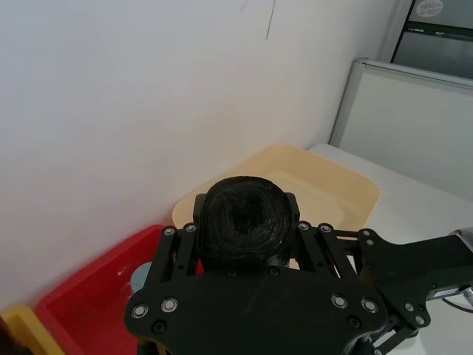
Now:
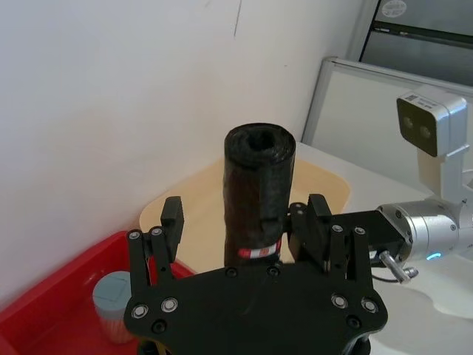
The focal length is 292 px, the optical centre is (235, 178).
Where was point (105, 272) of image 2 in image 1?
[140, 262]
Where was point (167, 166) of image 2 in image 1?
[199, 164]
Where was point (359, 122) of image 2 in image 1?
[390, 124]
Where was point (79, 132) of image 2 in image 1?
[122, 129]
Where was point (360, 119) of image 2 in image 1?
[391, 121]
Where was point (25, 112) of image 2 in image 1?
[78, 111]
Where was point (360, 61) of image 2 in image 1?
[392, 61]
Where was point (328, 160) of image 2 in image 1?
[356, 162]
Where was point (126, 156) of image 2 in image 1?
[163, 153]
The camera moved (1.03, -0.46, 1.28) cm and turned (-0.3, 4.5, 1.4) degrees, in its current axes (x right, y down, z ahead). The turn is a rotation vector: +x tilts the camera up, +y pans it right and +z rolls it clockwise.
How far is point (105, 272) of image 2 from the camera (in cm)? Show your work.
Match in image 1: (140, 262)
Lens distortion: small
Corrected for the turn = (140, 262) rotated by (0.3, -4.5, -1.4) degrees = (116, 265)
Disparity in x = 116 - 105 = 11 px
Pixels from centre = 116 - 235 = -119 px
Depth = (focal length × move right - pixels from centre × move ahead) / disparity = (292 × 1.03 - (-119) × 1.28) / 11 = (300.76 - (-152.32)) / 11 = 453.08 / 11 = 41.2 cm
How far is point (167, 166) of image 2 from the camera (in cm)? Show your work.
Match in image 1: (199, 164)
Lens distortion: small
Corrected for the turn = (199, 164) rotated by (0.3, -4.5, -1.4) degrees = (175, 163)
Disparity in x = 175 - 167 = 8 px, too small to triangulate
Depth ≈ 46.1 cm
